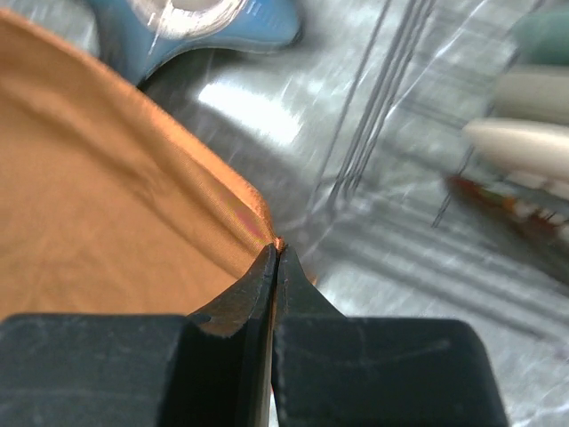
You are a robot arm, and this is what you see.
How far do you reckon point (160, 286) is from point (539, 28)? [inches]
12.7 in

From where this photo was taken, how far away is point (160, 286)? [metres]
0.315 m

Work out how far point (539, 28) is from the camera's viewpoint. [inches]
6.8 in

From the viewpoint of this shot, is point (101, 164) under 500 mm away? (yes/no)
Yes

